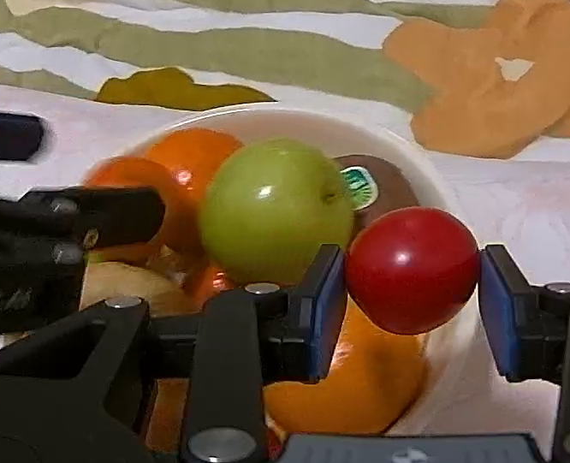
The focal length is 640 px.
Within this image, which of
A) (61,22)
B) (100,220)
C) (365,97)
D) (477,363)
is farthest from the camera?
(61,22)

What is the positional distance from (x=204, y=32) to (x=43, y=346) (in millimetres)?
717

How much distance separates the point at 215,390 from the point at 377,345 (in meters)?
0.13

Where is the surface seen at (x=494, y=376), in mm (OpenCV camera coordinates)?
(79, 59, 237)

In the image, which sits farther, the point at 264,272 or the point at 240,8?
the point at 240,8

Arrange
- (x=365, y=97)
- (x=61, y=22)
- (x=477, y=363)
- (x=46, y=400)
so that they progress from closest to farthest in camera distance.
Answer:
(x=46, y=400) < (x=477, y=363) < (x=365, y=97) < (x=61, y=22)

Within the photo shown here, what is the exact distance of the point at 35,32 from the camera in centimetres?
86.0

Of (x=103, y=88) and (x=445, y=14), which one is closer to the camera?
(x=445, y=14)

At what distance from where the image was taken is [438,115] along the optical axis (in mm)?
590

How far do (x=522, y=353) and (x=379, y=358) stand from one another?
108mm

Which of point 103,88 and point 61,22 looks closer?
point 103,88

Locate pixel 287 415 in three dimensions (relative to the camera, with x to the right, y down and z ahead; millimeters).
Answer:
(-1, 63, 212)

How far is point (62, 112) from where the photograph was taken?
40.9 centimetres

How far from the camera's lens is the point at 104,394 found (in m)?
0.07

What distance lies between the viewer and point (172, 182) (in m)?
0.27

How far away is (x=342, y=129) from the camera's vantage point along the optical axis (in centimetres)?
29.4

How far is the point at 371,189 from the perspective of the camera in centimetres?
25.2

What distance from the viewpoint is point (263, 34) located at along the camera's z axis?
2.321ft

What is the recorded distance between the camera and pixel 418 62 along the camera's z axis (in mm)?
629

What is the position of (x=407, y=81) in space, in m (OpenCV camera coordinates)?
(0.121, -0.149, 0.615)

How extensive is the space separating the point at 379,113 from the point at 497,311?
511mm

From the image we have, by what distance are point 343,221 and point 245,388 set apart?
5.77 inches

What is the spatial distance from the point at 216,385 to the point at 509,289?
0.189ft
